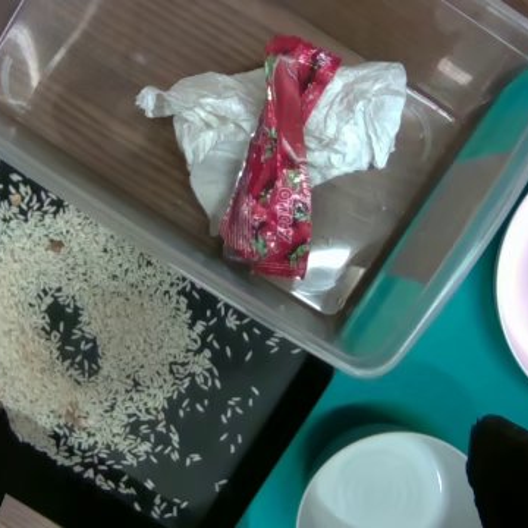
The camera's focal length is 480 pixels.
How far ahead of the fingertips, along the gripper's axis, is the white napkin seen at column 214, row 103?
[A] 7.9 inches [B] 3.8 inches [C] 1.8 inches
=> [A]
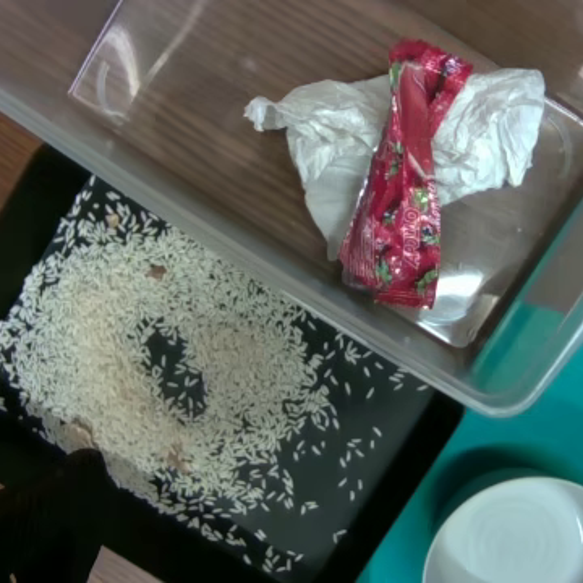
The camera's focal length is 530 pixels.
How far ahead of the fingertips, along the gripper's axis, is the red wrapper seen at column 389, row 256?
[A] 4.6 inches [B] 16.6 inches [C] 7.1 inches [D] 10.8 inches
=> [C]
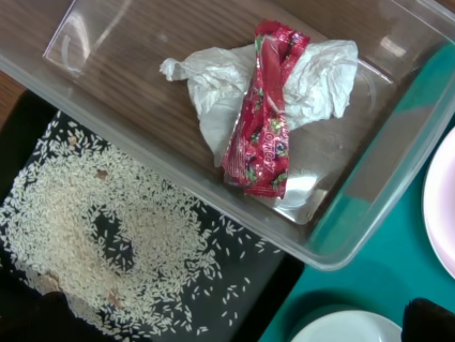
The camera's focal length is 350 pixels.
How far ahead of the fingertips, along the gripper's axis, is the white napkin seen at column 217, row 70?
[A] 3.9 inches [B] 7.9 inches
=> [B]
